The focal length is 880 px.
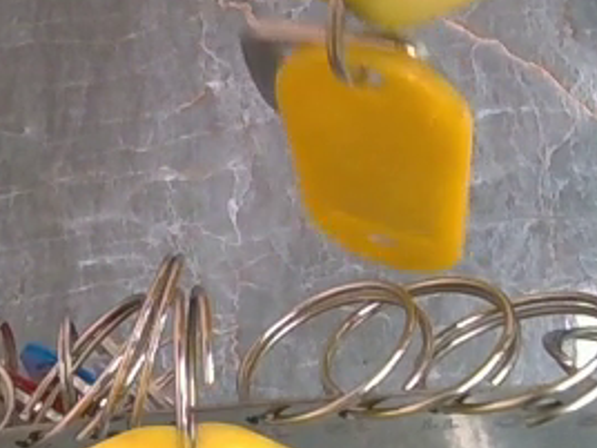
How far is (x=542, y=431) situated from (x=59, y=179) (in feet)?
0.586

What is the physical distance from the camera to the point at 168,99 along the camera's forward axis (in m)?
0.270

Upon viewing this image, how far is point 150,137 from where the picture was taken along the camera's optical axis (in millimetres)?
264

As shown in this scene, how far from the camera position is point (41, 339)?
233 mm

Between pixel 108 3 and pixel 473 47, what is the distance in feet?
0.397

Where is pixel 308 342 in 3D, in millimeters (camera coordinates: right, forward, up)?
(2, 241, -31)

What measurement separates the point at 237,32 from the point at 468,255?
10.2 centimetres

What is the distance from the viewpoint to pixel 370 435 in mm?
107

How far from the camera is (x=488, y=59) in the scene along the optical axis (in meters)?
0.289

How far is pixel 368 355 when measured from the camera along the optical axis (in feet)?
0.789

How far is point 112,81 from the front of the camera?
27.2cm

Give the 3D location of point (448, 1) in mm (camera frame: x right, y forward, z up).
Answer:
(14, 81, 21)

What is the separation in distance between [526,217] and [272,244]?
0.074 meters

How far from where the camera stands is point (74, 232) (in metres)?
0.247

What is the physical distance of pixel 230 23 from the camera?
286mm

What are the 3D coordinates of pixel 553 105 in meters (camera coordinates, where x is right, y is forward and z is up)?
(0.078, 0.283, 0.037)

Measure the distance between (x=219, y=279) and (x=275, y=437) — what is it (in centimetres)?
14.1
